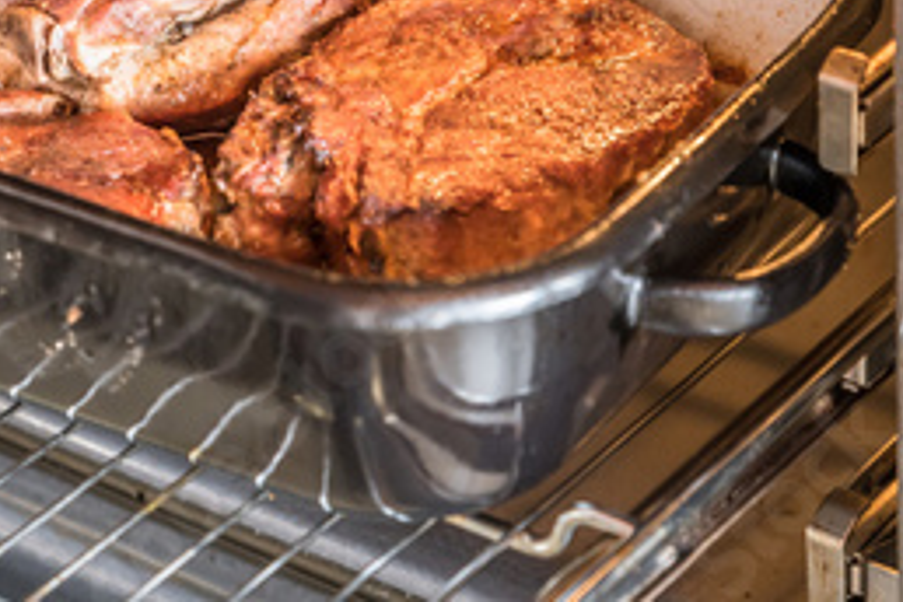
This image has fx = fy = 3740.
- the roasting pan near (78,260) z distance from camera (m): 0.905
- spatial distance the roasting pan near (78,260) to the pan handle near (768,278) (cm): 16.5
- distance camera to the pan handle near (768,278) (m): 0.884
